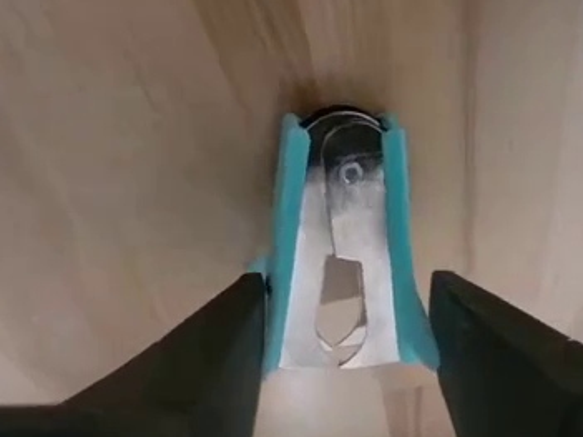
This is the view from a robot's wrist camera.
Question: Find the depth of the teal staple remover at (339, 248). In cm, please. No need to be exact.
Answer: Roughly 10 cm.

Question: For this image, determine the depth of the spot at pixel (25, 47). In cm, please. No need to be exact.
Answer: It's 9 cm away.

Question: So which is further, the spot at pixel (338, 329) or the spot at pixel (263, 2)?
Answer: The spot at pixel (338, 329).

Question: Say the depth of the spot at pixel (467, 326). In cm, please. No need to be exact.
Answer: Roughly 9 cm.

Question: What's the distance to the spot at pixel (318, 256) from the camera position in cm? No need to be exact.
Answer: I'd say 10 cm.

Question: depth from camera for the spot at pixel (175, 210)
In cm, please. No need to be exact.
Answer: Roughly 11 cm.

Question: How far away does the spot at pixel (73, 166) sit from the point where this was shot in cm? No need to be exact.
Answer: Around 10 cm.

